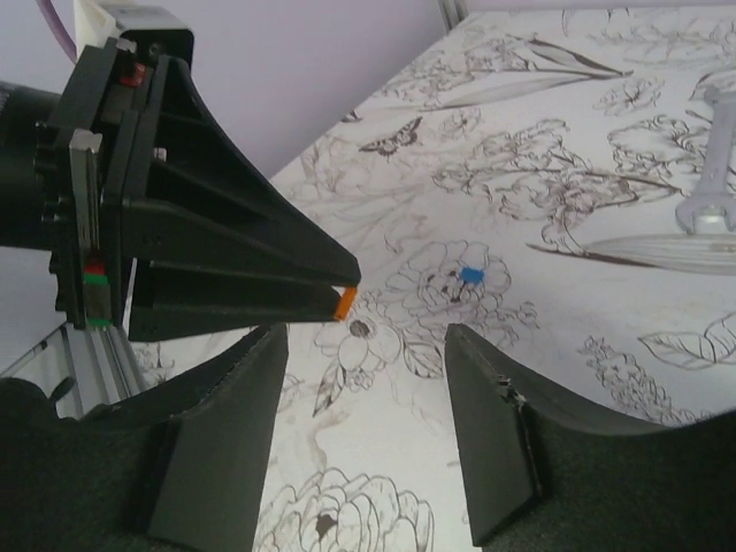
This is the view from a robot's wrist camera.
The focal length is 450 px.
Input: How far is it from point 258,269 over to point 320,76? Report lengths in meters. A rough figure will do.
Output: 0.60 m
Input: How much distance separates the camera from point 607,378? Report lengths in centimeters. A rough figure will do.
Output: 28 cm
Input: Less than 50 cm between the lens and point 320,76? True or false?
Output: false
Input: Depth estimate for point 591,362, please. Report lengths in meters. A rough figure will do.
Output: 0.29 m
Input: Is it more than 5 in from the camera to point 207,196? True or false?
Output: true
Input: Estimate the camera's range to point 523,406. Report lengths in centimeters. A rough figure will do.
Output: 8 cm
